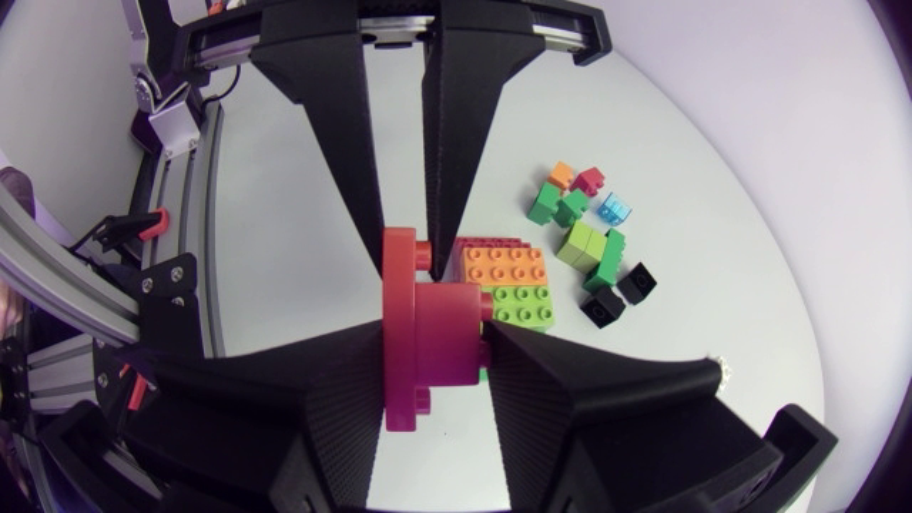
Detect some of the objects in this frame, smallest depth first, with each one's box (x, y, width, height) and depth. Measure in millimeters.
- lime green toy block: [482, 285, 72, 47], 220 mm
- orange toy block: [462, 248, 85, 38], 233 mm
- black toy block: [580, 286, 46, 42], 265 mm
- green toy block: [583, 229, 43, 65], 271 mm
- lime green toy block: [571, 229, 36, 45], 281 mm
- black toy block: [617, 262, 40, 43], 281 mm
- lime green toy block: [556, 221, 41, 45], 288 mm
- green toy block: [527, 182, 34, 43], 308 mm
- green toy block: [554, 190, 36, 38], 308 mm
- transparent blue toy block: [597, 192, 34, 35], 320 mm
- orange toy block: [547, 161, 27, 31], 330 mm

